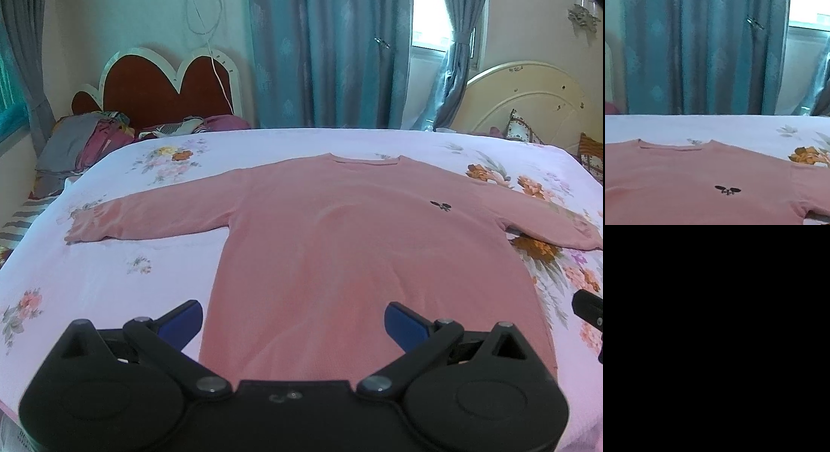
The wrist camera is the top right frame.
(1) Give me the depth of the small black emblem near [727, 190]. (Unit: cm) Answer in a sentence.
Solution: Relative to the camera, the small black emblem near [727, 190] sits at a depth of 50.9 cm.
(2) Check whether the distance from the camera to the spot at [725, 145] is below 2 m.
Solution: yes
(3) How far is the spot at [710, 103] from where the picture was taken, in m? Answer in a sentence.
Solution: Measured from the camera, the spot at [710, 103] is 1.679 m away.
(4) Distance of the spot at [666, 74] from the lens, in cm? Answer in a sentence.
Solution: Along the camera's viewing axis, the spot at [666, 74] is 161.1 cm out.
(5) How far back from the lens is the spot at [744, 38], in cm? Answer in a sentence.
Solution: In this image, the depth of the spot at [744, 38] is roughly 154.5 cm.
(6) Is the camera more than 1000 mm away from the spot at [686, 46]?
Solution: yes
